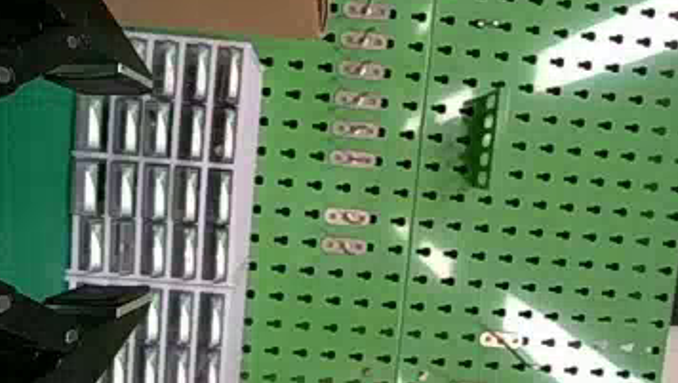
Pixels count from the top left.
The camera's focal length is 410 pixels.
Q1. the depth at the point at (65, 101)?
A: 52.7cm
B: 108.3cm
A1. A

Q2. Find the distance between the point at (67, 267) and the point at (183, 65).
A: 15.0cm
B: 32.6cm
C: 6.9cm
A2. B

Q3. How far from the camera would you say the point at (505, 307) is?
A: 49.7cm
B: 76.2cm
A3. B

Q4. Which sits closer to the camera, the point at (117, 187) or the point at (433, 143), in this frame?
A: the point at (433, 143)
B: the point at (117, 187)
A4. B

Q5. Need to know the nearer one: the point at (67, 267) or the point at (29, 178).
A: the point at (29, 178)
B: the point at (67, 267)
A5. A

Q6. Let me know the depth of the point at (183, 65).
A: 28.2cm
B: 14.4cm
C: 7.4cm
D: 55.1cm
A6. D

